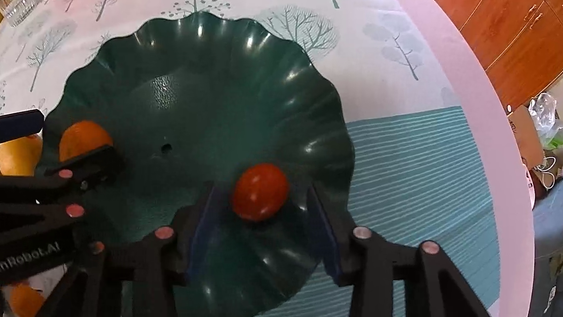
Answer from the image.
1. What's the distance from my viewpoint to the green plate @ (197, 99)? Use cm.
17.7cm
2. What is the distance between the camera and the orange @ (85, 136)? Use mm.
128mm
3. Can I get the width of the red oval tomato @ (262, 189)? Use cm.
2.9cm
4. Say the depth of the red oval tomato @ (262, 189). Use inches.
5.0in
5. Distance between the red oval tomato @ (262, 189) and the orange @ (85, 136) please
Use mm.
121mm
